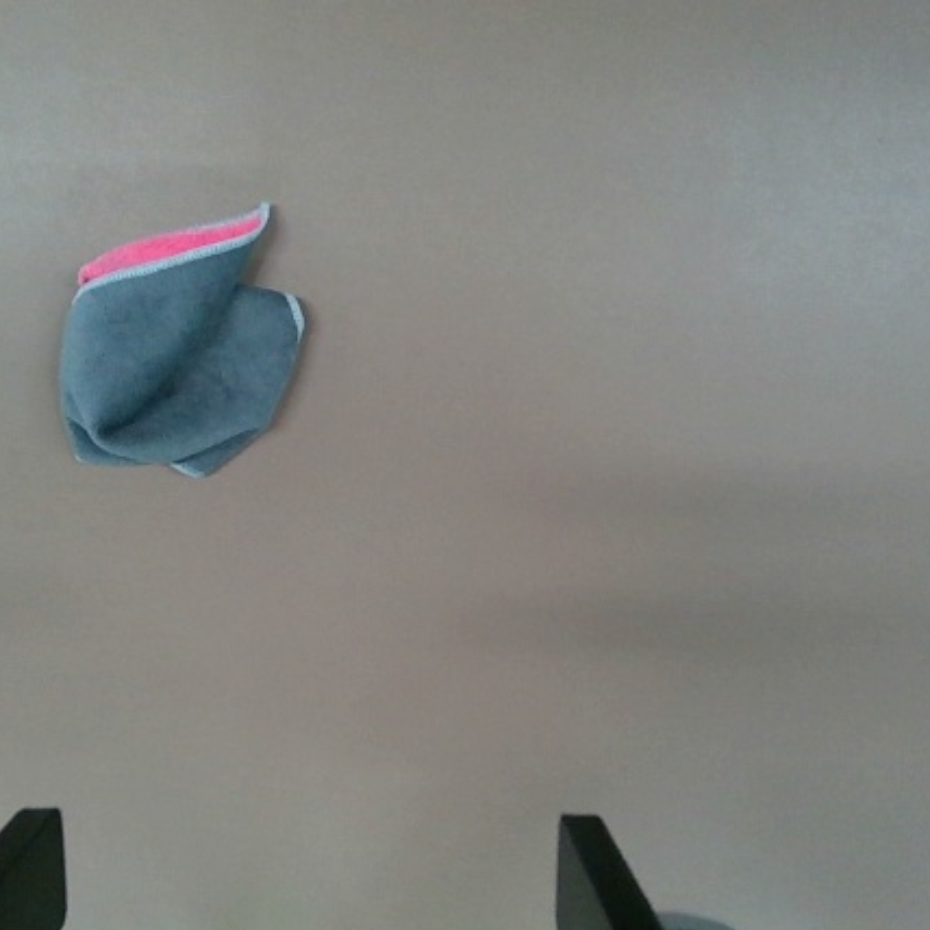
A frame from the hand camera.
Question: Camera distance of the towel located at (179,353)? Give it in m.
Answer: 0.521 m

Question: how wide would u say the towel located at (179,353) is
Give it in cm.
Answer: 15.5 cm

